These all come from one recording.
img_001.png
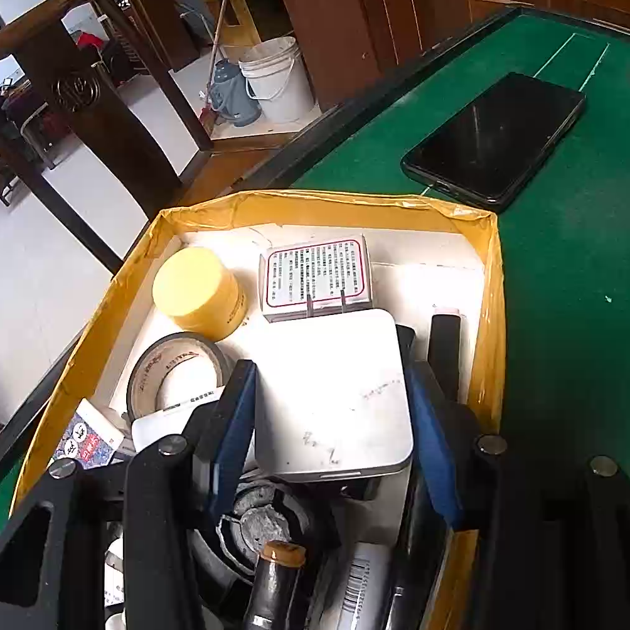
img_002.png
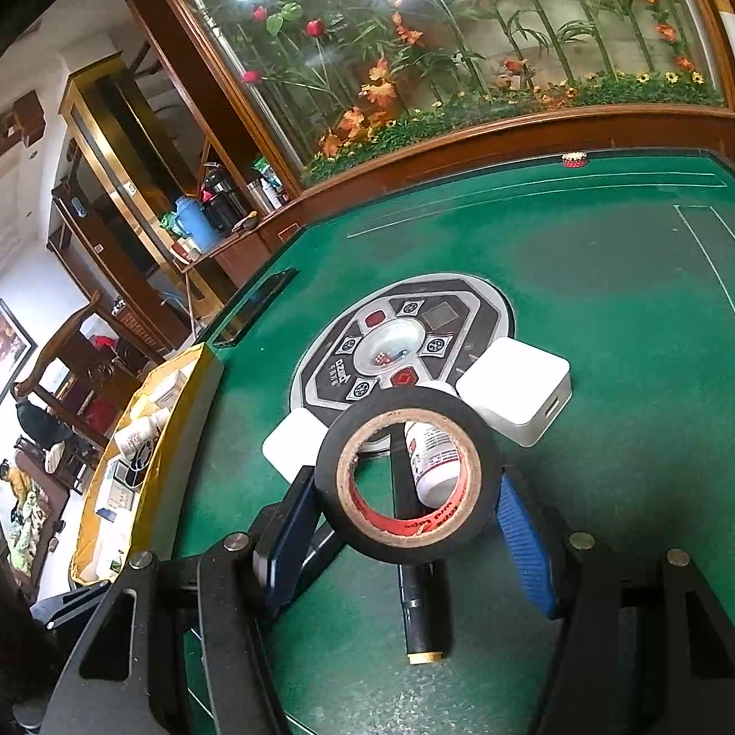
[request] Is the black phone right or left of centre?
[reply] left
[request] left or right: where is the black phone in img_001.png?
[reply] right
